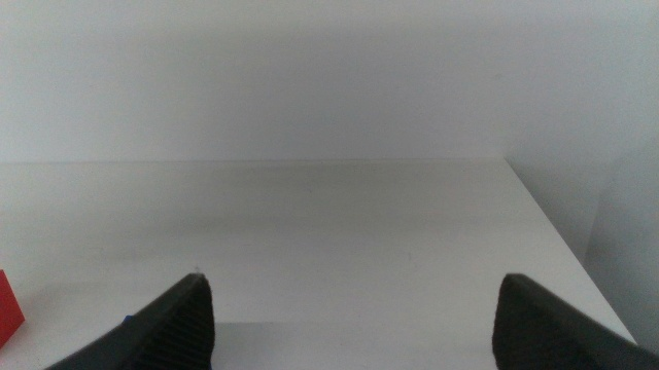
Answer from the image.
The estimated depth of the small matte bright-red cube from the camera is 37 cm.
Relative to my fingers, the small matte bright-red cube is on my left.
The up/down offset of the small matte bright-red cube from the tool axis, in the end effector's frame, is 16 cm down.
